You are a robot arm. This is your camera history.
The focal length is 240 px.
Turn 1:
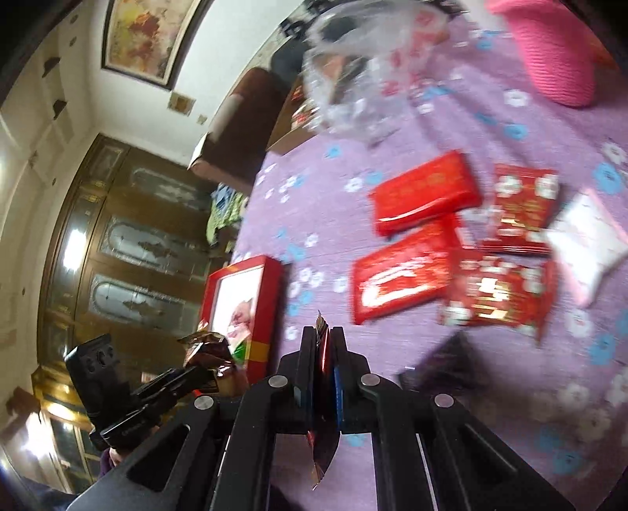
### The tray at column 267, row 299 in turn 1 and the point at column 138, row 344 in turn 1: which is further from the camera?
The point at column 138, row 344 in turn 1

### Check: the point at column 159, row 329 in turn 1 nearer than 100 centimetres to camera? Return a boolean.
False

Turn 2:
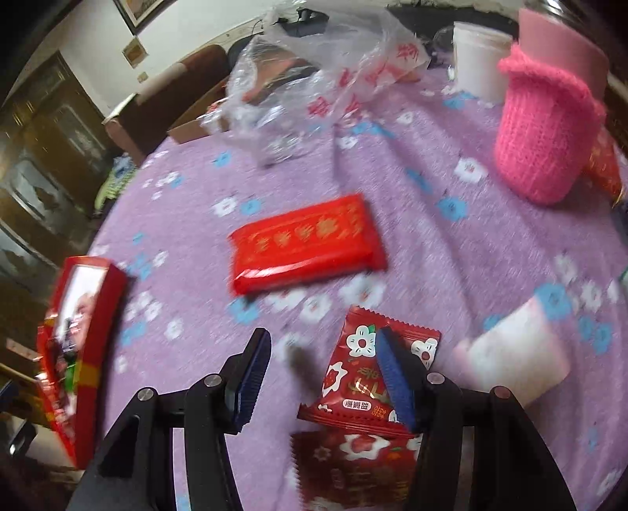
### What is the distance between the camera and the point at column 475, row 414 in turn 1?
11.5 centimetres

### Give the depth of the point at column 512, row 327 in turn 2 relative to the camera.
9.4 centimetres

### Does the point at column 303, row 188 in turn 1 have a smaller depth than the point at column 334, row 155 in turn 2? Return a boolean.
False

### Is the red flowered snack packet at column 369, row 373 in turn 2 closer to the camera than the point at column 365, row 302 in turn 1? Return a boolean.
True

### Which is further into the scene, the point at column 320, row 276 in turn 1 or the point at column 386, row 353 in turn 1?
The point at column 320, row 276 in turn 1

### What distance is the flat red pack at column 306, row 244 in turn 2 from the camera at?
14.8 centimetres

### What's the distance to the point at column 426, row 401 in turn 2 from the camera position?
6.8 centimetres

